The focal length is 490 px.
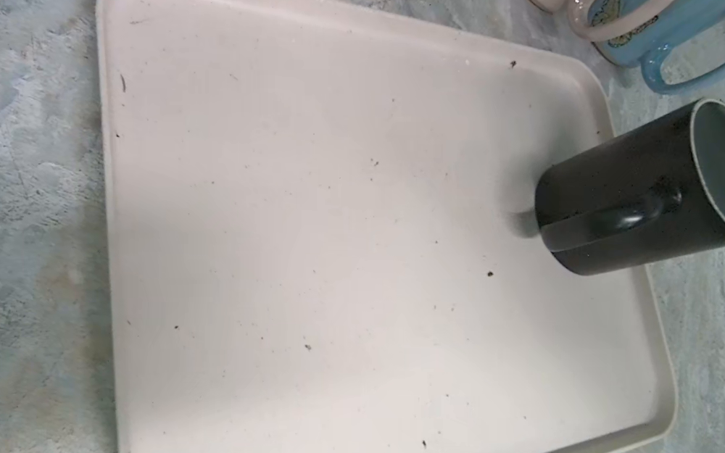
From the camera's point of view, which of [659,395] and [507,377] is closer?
[507,377]

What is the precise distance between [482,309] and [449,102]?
13.0 cm

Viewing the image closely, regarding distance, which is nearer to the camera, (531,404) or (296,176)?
(296,176)

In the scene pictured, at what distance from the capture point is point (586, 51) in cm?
46.2

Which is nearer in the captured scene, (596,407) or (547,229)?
(547,229)

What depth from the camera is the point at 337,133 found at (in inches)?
11.26

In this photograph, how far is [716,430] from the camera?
0.419 meters

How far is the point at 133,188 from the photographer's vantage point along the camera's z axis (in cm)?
21.2

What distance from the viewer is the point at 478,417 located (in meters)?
0.288

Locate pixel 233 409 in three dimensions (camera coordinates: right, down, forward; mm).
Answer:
(-60, 78, 211)

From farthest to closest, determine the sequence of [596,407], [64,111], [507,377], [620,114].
[620,114] → [596,407] → [507,377] → [64,111]

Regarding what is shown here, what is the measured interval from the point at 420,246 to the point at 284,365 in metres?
0.111

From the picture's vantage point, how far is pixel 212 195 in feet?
0.763

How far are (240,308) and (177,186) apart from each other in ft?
0.203

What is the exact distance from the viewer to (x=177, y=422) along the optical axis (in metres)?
0.196

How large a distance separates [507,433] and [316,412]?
0.128 metres

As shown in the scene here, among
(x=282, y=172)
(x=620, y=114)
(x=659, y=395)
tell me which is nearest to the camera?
(x=282, y=172)

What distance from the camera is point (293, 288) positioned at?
0.244 m

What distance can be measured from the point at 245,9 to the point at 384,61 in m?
0.093

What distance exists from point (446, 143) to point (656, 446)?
10.06 inches

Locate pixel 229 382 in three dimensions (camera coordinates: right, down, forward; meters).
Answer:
(-0.062, 0.067, 0.214)

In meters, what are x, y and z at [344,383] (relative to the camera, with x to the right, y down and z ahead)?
(-0.011, 0.076, 0.246)

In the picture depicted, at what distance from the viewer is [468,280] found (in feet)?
1.021
